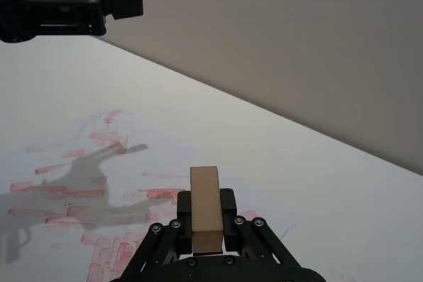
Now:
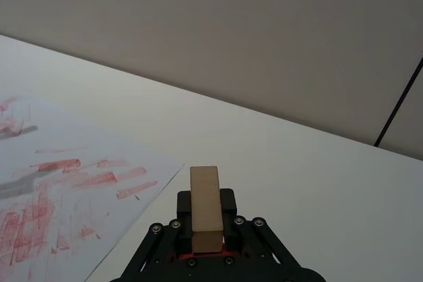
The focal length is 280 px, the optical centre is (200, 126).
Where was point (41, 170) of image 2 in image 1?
[150, 197]
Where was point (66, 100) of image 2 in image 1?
[167, 119]
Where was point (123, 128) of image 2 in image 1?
[228, 159]
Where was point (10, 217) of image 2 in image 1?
[123, 247]
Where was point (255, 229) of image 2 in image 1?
on the gripper
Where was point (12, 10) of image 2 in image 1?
[117, 21]
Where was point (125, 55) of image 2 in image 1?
[225, 75]
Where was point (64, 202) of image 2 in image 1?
hidden
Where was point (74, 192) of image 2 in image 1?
hidden
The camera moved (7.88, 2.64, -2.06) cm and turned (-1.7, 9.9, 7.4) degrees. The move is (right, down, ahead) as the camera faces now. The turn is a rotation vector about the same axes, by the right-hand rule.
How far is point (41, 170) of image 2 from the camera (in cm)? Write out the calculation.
Match in image 1: (150, 197)
Lens distortion: small
Corrected for the turn = (150, 197) rotated by (1.7, -9.9, -7.4) degrees = (108, 200)
Parallax in x = 108 − 41 = 67 px
Pixels from centre = 108 − 200 = -92 px
Depth = (focal length × move right − pixels from centre × move ahead) / parallax = (280 × 7.88 − (-92) × (-2.06)) / 67 = (2206.4 − 189.52) / 67 = 2016.88 / 67 = 30.1 cm
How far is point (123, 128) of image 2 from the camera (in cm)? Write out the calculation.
Match in image 1: (228, 159)
Lens distortion: small
Corrected for the turn = (228, 159) rotated by (1.7, -9.9, -7.4) degrees = (183, 150)
Parallax in x = 183 − 123 = 60 px
Pixels from centre = 183 − 200 = -17 px
Depth = (focal length × move right − pixels from centre × move ahead) / parallax = (280 × 7.88 − (-17) × (-2.06)) / 60 = (2206.4 − 35.02) / 60 = 2171.38 / 60 = 36.2 cm
